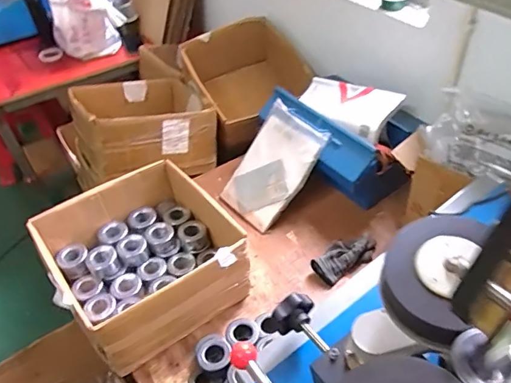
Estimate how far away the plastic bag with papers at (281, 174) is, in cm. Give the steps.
Edge pixels: (302, 120), (243, 219)
Real size ≈ 28.4 cm
Size in pixels = sqrt((302 - 243)^2 + (219 - 120)^2) = 115 px
Focal length ≈ 440 px
Distance from the camera = focal length * real size / size in pixels = 440 * 28.4 / 115 = 108.7 cm
